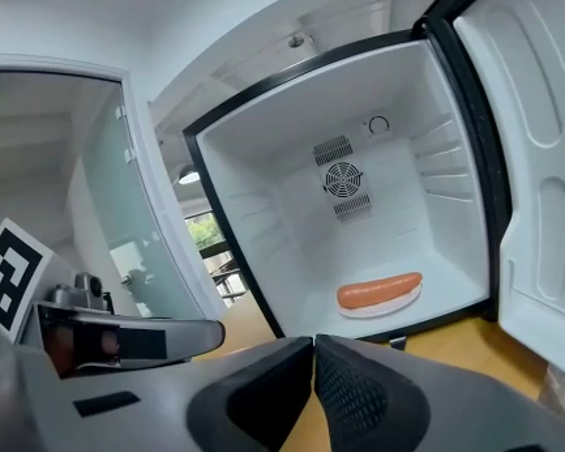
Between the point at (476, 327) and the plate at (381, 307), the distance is 17.8 cm.
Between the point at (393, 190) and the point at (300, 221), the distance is 23.6 cm.
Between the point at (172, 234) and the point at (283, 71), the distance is 115.5 cm.
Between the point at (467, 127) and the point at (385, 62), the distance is 14.4 cm.
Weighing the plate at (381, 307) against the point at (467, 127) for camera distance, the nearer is the point at (467, 127).
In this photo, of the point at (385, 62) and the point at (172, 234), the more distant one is the point at (172, 234).
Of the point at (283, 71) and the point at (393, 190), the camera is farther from the point at (393, 190).
